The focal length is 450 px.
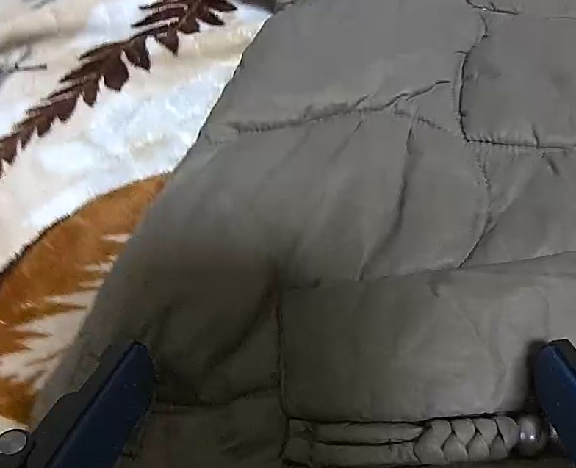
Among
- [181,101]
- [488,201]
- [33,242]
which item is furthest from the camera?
[181,101]

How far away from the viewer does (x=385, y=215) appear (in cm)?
13.3

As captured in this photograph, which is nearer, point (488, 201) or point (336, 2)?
point (488, 201)

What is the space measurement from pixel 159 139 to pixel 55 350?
0.105m

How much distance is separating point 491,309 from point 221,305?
0.075 metres

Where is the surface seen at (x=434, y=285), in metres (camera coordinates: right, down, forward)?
(0.039, 0.014, 0.118)

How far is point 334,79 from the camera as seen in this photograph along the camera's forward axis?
0.164m

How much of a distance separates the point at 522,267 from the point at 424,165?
0.046m

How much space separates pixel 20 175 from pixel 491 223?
21.0 cm

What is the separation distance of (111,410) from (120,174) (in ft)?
0.407

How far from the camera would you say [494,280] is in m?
0.114

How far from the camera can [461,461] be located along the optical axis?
0.093 meters

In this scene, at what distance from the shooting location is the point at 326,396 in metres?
0.108

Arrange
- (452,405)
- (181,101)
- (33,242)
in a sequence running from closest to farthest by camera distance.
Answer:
(452,405), (33,242), (181,101)

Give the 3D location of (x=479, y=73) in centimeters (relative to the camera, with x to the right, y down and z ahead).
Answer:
(7.4, -6.3, 15.7)

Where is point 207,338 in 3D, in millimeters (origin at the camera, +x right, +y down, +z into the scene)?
(-23, 30, 125)

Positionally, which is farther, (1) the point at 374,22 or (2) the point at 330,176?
(1) the point at 374,22

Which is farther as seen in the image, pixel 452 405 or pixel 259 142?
pixel 259 142

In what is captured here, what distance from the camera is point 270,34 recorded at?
0.619 ft

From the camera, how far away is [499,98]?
14.8cm

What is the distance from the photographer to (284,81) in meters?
0.167

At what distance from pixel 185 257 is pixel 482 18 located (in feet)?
0.537

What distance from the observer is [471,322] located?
0.357 ft
